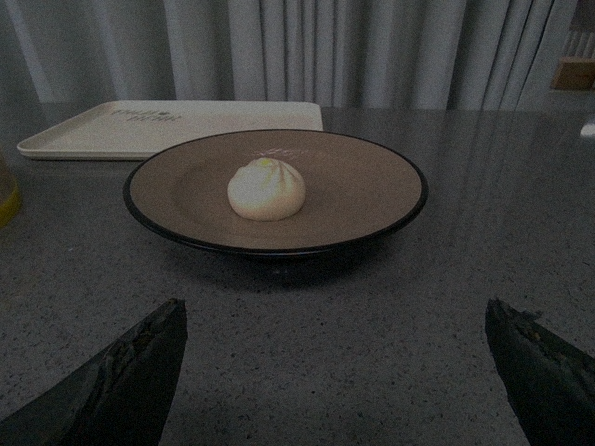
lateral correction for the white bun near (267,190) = Left.
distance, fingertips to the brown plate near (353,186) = 22.8 cm.
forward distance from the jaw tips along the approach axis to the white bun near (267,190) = 16.0 cm.
